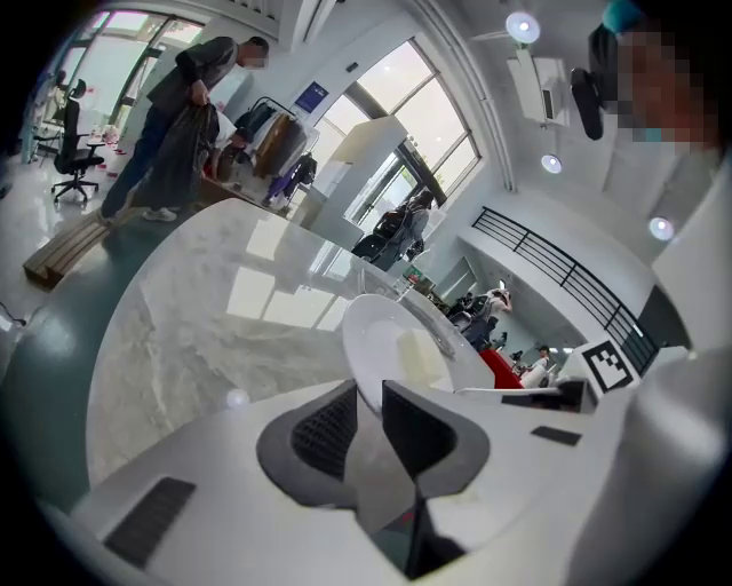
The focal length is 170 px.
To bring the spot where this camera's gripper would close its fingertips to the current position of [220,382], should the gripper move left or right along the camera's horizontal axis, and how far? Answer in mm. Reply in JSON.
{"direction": "left", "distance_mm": 120}

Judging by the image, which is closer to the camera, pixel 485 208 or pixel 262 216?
pixel 262 216

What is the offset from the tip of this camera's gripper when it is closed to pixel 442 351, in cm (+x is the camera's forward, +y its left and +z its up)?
(36.6, -21.2, -11.9)

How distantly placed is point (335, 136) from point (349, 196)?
2.047 m

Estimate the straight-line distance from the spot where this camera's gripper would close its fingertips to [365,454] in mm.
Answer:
91

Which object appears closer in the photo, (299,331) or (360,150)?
(299,331)

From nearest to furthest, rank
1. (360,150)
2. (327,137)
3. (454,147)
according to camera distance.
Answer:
1. (360,150)
2. (327,137)
3. (454,147)

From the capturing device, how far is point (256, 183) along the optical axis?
193.1cm

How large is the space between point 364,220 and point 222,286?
3863 mm

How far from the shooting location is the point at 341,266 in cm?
48.9

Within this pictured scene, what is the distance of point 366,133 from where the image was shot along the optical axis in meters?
1.471

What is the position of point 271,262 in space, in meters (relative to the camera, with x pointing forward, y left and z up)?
(0.272, 0.166, 0.054)

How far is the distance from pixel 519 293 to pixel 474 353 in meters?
5.752

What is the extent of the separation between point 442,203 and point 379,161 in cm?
344.2

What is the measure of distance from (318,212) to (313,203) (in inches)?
12.55

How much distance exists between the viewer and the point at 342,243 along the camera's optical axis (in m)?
1.940

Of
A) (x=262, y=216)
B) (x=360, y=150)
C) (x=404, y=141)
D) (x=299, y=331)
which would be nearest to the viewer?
(x=299, y=331)

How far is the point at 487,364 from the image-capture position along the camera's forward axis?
4.189 feet

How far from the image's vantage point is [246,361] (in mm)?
127

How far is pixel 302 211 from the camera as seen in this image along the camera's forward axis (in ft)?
6.722

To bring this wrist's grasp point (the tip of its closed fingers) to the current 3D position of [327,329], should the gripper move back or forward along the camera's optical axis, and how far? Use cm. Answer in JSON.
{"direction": "forward", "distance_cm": 12.9}

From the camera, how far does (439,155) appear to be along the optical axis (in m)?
3.294

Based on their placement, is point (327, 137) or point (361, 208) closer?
point (327, 137)

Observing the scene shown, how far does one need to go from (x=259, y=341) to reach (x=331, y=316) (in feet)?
0.421

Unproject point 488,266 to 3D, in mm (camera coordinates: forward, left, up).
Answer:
(5137, -4108, 960)

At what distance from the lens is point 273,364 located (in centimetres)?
14.4

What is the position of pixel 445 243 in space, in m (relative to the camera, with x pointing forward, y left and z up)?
(4.835, -2.330, 1.543)
